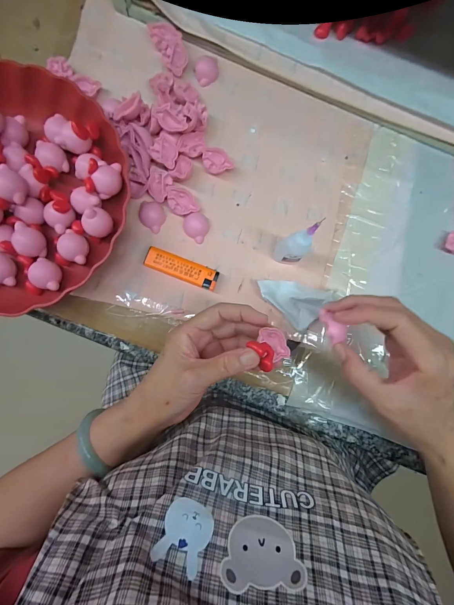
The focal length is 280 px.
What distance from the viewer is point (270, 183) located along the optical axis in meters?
0.33

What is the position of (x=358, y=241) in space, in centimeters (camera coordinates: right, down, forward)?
(15.2, -7.0, 32.7)

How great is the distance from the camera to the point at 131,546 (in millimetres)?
169

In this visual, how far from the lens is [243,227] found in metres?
0.33

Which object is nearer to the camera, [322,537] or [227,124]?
[322,537]

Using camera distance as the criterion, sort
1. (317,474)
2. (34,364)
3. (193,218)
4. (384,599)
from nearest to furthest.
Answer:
(384,599) → (317,474) → (193,218) → (34,364)

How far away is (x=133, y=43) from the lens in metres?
0.34

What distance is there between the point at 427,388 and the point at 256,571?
16.6 centimetres

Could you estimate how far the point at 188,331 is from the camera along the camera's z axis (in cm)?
24.7

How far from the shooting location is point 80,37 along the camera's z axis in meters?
0.34

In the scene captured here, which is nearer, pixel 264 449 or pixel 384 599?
pixel 384 599

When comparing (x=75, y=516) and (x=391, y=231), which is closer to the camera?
(x=75, y=516)

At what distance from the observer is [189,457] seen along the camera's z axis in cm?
23.4

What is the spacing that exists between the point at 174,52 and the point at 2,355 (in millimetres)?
1462

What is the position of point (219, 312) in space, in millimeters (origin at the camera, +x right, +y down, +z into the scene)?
(-6, 9, 254)

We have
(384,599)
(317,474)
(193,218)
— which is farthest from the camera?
(193,218)

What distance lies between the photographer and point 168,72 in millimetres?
329

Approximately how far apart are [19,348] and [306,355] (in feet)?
5.14

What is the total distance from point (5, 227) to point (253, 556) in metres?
0.35

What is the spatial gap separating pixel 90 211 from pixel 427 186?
38.0cm

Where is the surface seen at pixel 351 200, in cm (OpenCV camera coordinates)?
(14.7, -12.1, 33.5)

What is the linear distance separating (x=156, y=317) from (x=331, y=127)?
1.000 feet

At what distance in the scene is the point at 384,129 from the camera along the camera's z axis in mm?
343
